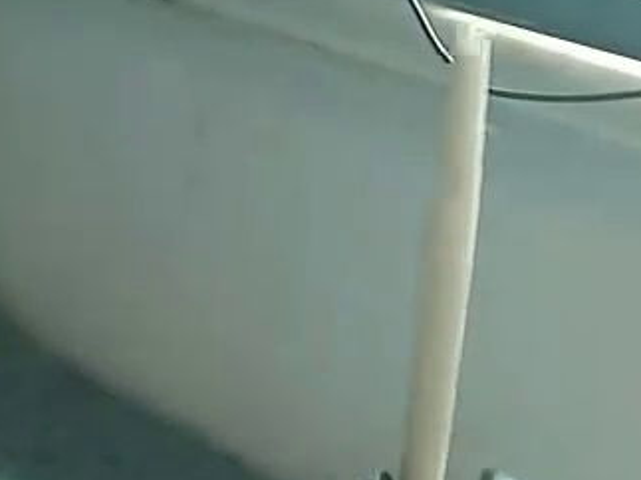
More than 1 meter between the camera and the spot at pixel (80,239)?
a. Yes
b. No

b. No

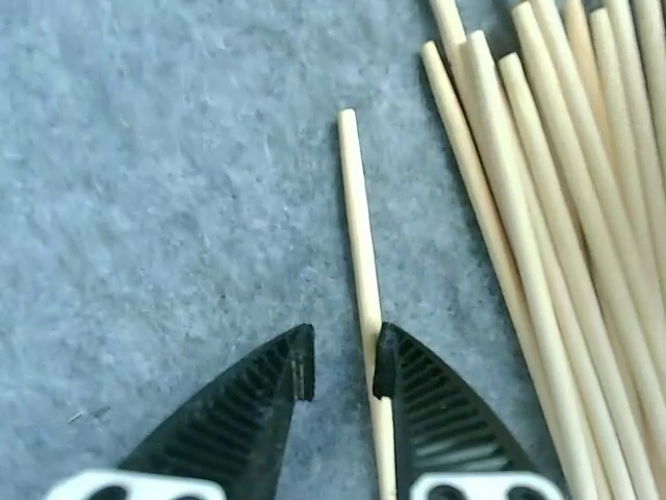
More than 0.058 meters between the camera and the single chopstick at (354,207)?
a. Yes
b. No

a. Yes

